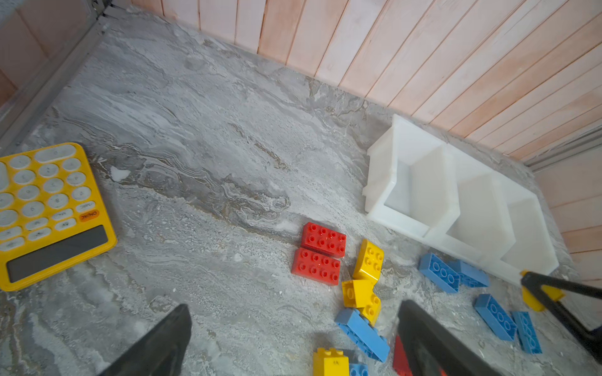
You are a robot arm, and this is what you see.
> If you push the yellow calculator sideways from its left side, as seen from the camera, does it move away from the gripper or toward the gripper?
toward the gripper
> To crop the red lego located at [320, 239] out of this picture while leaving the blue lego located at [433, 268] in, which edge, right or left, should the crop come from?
left
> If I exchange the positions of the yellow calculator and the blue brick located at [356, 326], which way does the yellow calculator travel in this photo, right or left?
right
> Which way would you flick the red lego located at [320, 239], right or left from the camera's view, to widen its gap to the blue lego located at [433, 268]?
left
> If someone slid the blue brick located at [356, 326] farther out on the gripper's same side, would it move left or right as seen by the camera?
right
